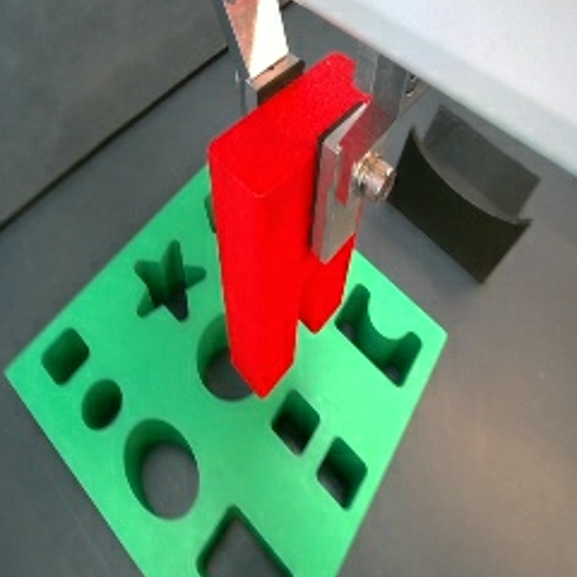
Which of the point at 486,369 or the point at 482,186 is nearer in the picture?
the point at 486,369

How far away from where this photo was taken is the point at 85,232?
355 millimetres

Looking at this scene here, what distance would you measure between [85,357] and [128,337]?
0.054m

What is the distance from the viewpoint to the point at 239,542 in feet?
0.888

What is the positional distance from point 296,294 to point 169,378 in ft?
0.459

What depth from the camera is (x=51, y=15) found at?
34.4cm

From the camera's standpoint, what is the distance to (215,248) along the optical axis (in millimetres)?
305

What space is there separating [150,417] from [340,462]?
13.8 centimetres

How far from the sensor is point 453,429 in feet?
1.055

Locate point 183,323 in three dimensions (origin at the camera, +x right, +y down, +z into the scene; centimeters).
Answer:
(-7.8, 1.9, 27.7)

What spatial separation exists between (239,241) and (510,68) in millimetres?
87

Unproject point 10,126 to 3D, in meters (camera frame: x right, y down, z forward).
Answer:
(-0.257, -0.113, 0.335)

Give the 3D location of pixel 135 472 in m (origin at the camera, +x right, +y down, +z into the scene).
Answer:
(-0.108, 0.098, 0.262)

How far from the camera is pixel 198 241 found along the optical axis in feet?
1.005

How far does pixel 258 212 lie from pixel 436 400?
0.886ft

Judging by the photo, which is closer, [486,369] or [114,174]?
[486,369]

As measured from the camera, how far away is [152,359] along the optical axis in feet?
0.867

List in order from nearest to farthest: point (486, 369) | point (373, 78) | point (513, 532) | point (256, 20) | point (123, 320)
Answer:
1. point (373, 78)
2. point (256, 20)
3. point (123, 320)
4. point (513, 532)
5. point (486, 369)

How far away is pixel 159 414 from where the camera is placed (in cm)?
25.1

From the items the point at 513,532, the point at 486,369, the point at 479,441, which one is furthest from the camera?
the point at 486,369

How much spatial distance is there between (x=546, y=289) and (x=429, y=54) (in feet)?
1.300

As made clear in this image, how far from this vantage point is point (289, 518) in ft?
0.775
